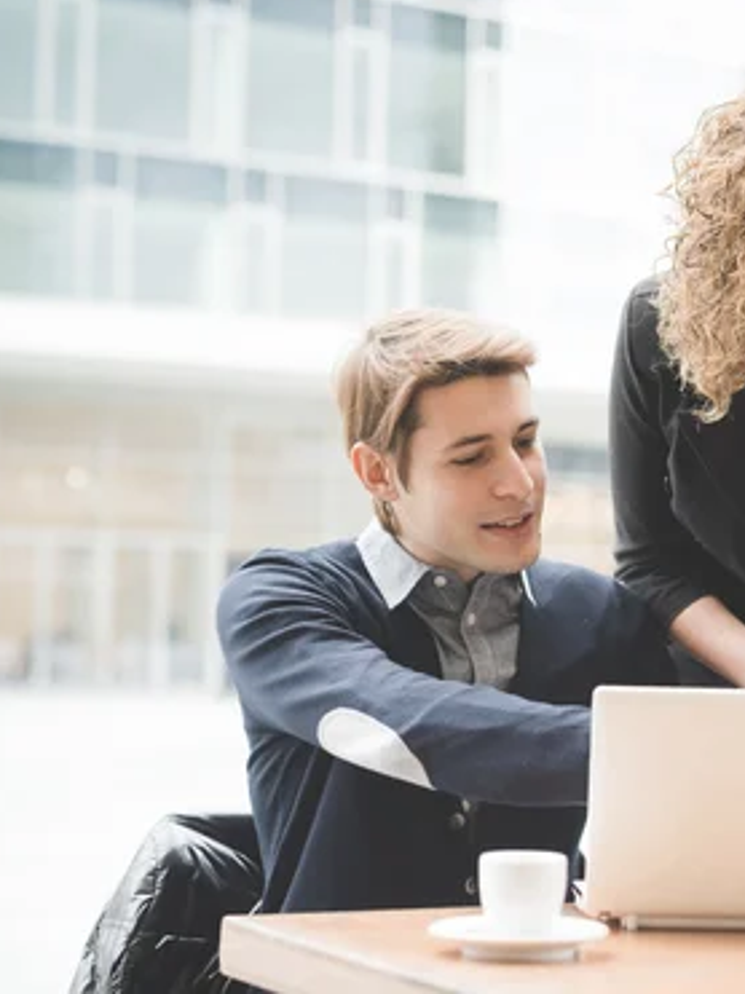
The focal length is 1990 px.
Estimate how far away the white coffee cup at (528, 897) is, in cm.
143.0
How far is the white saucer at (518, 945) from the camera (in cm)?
139.6
